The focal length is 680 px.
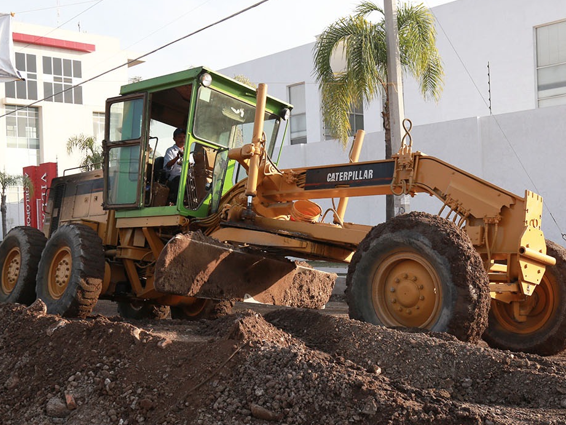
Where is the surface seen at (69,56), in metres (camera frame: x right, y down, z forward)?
(-16.99, -12.45, 55.79)

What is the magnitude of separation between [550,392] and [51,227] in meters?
8.01

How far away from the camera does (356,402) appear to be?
3.54 m

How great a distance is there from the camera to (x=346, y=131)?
1722 centimetres

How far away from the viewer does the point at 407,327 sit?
5358 mm

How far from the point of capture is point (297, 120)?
30029 mm

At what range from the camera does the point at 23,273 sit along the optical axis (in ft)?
28.9

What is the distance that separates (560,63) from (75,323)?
2136cm

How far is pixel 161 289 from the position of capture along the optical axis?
6.58m

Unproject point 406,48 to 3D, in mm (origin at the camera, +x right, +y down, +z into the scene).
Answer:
(2836, -3761, 15560)

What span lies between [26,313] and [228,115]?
3323mm

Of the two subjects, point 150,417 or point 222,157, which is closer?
point 150,417

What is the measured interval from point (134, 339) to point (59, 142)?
5306 cm

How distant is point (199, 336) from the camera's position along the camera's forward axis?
19.2ft

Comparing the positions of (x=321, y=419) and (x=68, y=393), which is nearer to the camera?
(x=321, y=419)

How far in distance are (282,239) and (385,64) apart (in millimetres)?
9868

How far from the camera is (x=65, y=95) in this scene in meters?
56.2

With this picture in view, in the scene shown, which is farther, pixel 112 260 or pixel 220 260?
pixel 112 260

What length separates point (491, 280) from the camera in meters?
5.90

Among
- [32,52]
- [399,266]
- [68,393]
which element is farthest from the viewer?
[32,52]

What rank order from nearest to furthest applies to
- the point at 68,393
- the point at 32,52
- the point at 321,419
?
the point at 321,419 < the point at 68,393 < the point at 32,52

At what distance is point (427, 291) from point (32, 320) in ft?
11.2

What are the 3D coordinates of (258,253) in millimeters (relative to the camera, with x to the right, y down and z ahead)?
(-258, 436, 7213)
